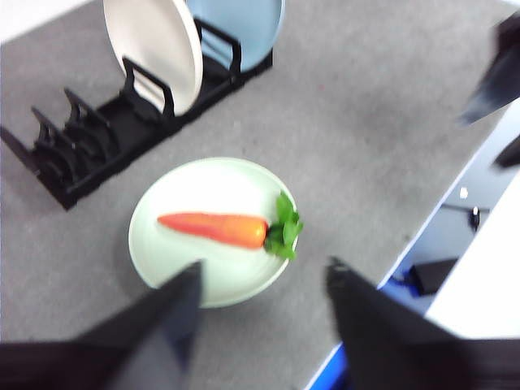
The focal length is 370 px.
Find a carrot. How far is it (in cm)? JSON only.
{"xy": [240, 231], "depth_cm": 44.7}
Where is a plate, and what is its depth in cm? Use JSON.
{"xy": [219, 184], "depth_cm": 50.0}
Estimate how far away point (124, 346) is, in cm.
7.4
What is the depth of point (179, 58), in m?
0.532
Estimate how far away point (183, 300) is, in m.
0.103
